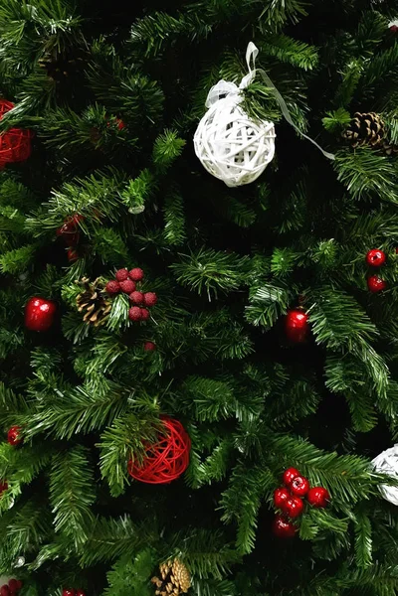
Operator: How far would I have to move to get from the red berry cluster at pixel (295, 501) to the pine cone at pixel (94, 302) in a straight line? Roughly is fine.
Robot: Between the red berry cluster at pixel (295, 501) and the pine cone at pixel (94, 302), the distance is 28 centimetres.
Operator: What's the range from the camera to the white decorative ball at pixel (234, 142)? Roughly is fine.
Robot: The white decorative ball at pixel (234, 142) lies at roughly 75 centimetres from the camera.
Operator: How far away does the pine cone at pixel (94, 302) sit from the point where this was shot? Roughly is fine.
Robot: The pine cone at pixel (94, 302) lies at roughly 81 centimetres from the camera.
